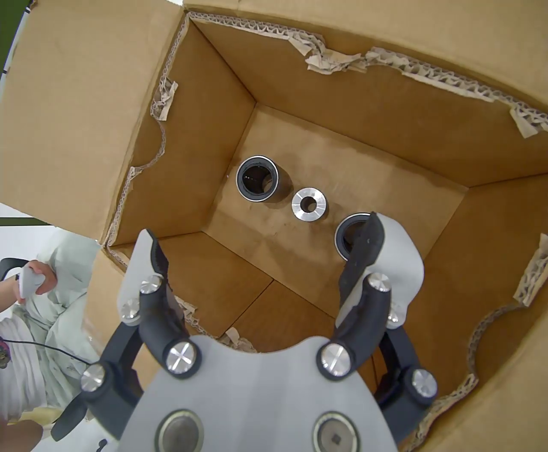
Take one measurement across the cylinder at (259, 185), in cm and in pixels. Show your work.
Physical span ≈ 5.0 cm
Edge pixels: (248, 200), (276, 164)
Apparent span = sqrt((276 - 248)^2 + (200 - 164)^2) = 46 px
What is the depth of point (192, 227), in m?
0.309
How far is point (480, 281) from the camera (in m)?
0.133
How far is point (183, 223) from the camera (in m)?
0.287
